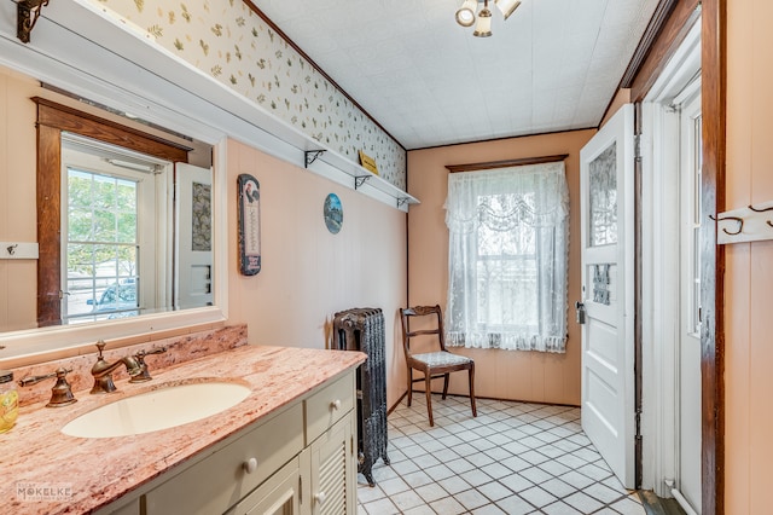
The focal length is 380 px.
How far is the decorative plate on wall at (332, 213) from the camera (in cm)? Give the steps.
Endpoints: (332, 192), (334, 234)
Physical size ≈ 26.8 cm
Apparent size = sqrt((334 - 332)^2 + (234 - 192)^2) = 42 px
Depth = focal length * physical size / apparent size = 380 * 26.8 / 42 = 242.5 cm
